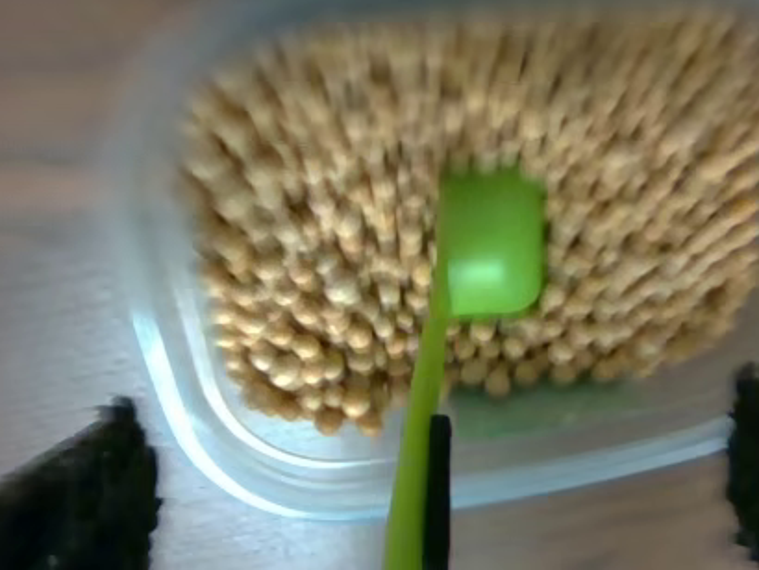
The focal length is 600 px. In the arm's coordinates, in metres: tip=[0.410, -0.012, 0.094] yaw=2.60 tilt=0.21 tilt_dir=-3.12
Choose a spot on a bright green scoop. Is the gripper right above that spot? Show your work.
Bright green scoop: pixel (489, 276)
Going straight down, the gripper lands at: (388, 319)
Gap right in the image ≈ 0.024 m
Gap up in the image ≈ 0.009 m
Image right, in the arm's axes = (cos(yaw), sin(yaw)) = (cos(2.60), sin(2.60)) = (-0.857, 0.516)
Image up, in the arm's axes = (-sin(yaw), cos(yaw)) = (-0.516, -0.857)
Move = gap right × image right + gap up × image up = 0.024 × (-0.857, 0.516) + 0.009 × (-0.516, -0.857) = (-0.025, 0.005) m
Target = tip + move = (0.410, -0.012) + (-0.025, 0.005) = (0.385, -0.007) m
Length of the move = √((-0.025)² + 0.005²) = 0.025 m
Lined up (within 0.02 m)? 0.025 ≥ 0.02, so no
